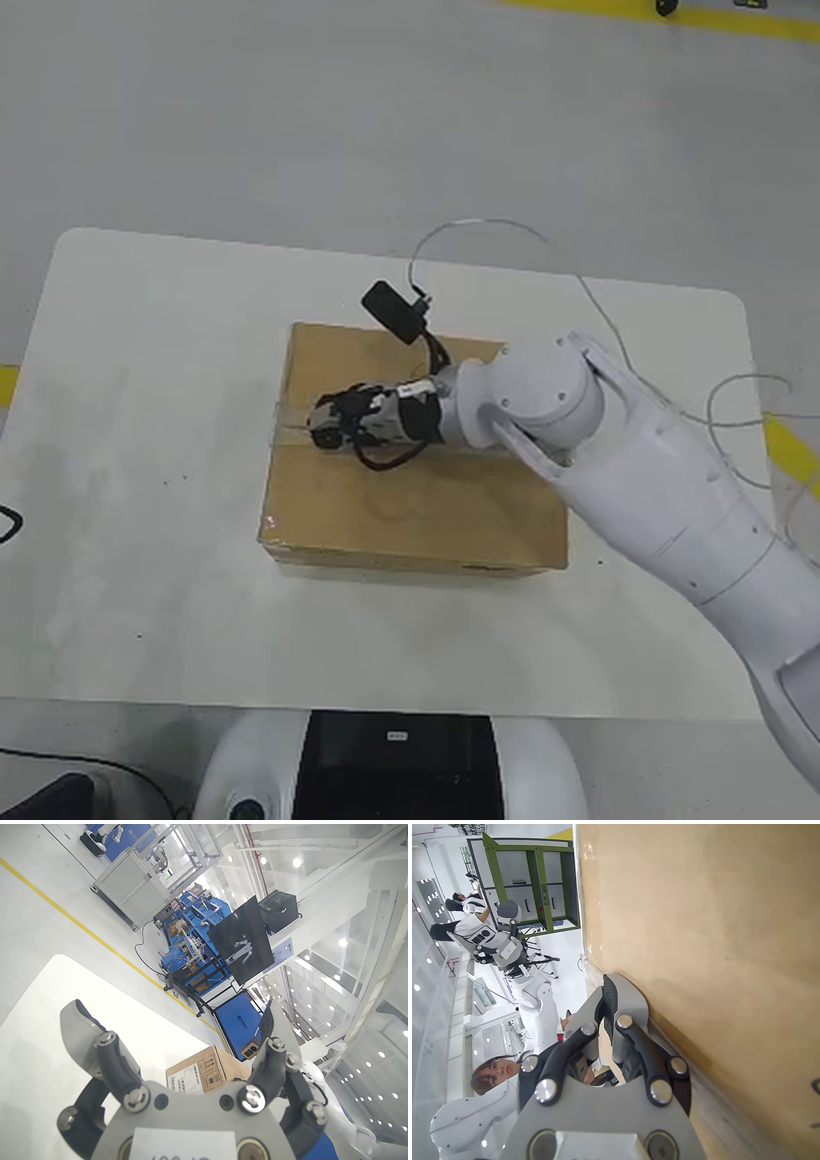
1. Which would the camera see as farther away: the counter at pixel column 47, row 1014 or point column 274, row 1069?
The counter at pixel column 47, row 1014
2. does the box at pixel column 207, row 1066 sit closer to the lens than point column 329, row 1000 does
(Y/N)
Y
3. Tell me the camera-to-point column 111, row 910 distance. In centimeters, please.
247 cm
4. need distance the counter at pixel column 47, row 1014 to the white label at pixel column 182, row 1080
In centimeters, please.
29 cm
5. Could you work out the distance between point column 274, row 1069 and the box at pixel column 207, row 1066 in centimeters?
29 cm
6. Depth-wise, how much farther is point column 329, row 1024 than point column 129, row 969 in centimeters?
370 cm
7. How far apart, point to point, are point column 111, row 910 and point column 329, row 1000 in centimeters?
665 cm
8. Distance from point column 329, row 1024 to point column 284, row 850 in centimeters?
600 cm
